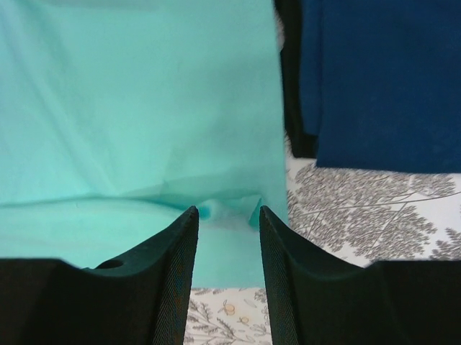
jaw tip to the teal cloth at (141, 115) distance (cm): 11.2
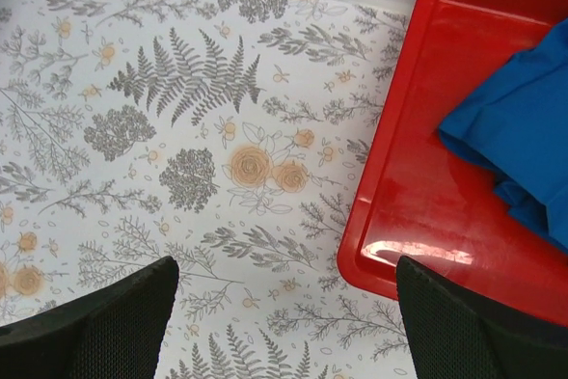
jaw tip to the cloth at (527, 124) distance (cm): 25.1
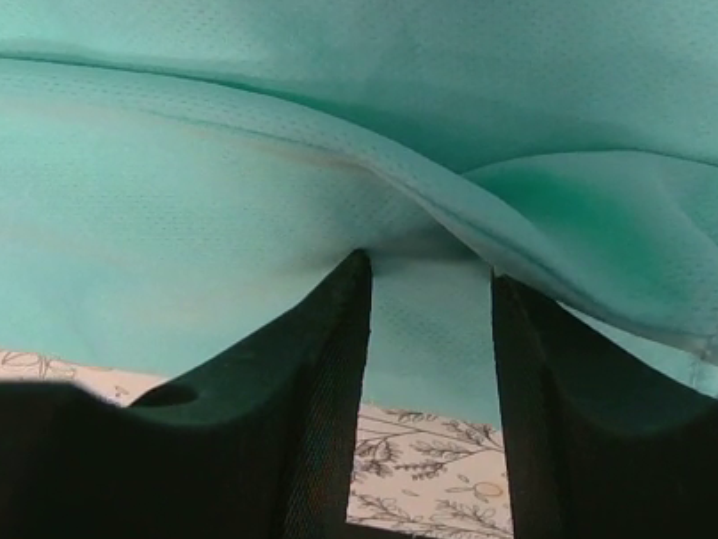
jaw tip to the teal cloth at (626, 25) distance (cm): 6.6
